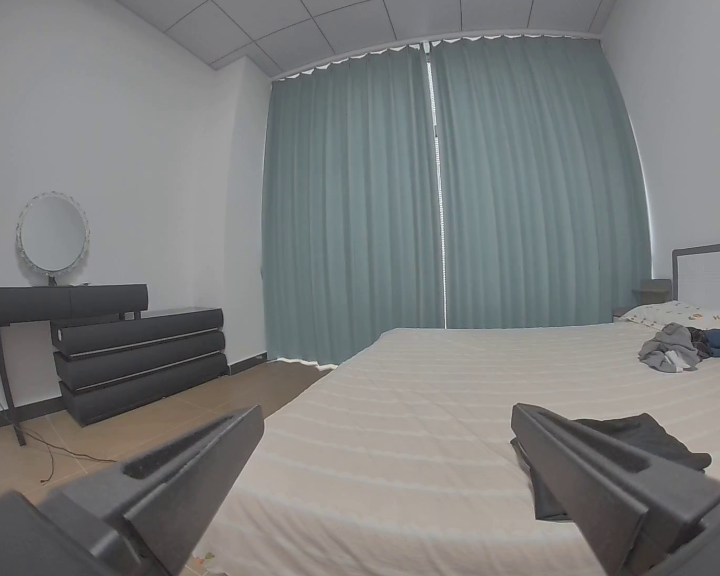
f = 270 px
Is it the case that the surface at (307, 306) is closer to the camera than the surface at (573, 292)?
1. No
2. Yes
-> 1.
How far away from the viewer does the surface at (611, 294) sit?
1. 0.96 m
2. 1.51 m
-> 2.
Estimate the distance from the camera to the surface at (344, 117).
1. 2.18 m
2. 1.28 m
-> 1.
